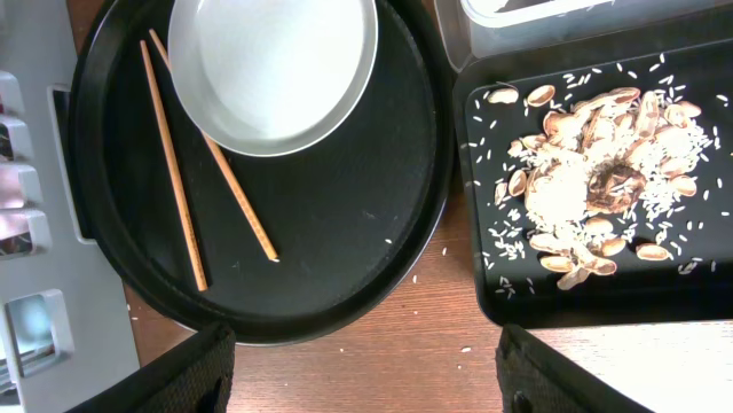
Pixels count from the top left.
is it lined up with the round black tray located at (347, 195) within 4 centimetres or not No
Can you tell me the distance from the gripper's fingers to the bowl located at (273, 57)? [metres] 0.292
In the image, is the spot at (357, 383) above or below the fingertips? Below
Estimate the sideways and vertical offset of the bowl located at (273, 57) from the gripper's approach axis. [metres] left by 0.081, up by 0.054
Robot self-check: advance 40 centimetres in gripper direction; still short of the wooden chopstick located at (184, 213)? No
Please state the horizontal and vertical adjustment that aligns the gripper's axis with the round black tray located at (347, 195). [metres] left by 0.015, down by 0.052
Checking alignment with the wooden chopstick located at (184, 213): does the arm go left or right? left
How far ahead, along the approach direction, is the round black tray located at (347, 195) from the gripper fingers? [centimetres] 21.9
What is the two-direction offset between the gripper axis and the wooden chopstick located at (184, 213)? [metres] left by 0.170, down by 0.081
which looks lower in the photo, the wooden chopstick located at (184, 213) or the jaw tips The jaw tips
